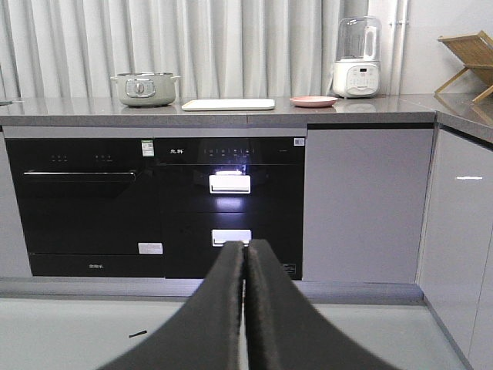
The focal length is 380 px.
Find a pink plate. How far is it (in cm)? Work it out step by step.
Position in the image: (313, 100)
Edges: (290, 101), (336, 101)
Span in pixels = 336 − 290 = 46 px
Physical span ≈ 18.0 cm
Distance from the camera = focal length × physical span / span in pixels = 380 × 18.0 / 46 = 148.7 cm
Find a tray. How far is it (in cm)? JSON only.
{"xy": [228, 104], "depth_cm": 163.5}
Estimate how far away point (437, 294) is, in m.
1.403
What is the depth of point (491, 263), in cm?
104.6
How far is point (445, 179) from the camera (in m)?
1.315
